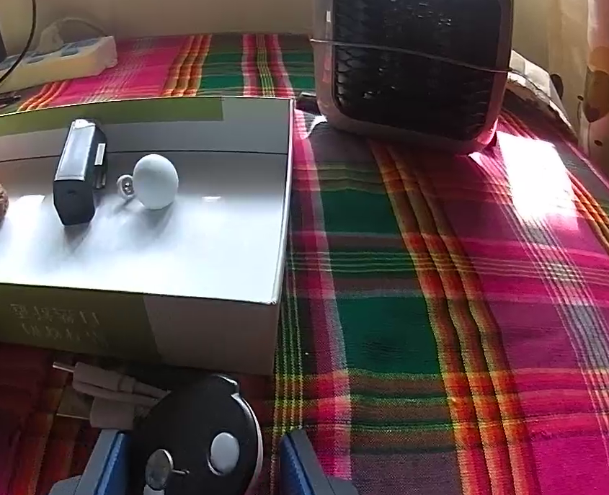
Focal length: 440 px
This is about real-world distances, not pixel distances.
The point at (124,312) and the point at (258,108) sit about 14.7 centimetres from each other.
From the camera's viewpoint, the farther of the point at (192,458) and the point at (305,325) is the point at (305,325).
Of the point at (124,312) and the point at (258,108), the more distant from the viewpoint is the point at (258,108).
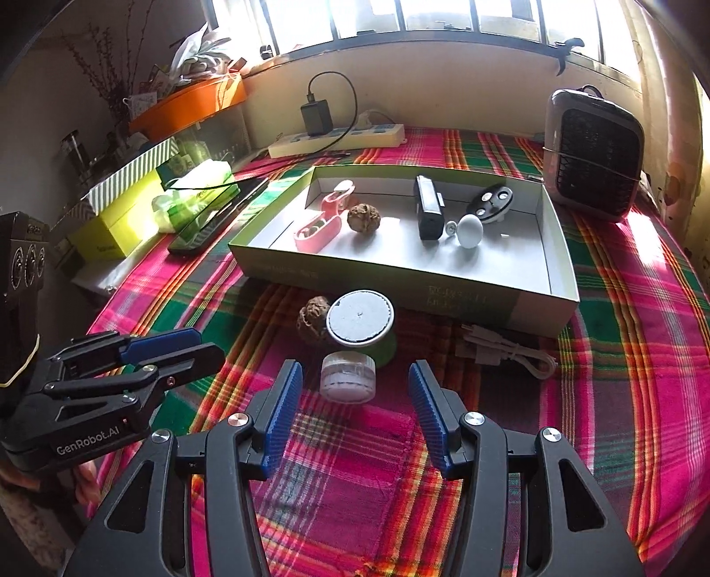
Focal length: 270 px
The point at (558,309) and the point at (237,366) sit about 19.7 centimetres from each other.
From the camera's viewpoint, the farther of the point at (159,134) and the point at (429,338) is the point at (159,134).
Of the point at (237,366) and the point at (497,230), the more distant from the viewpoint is the point at (497,230).
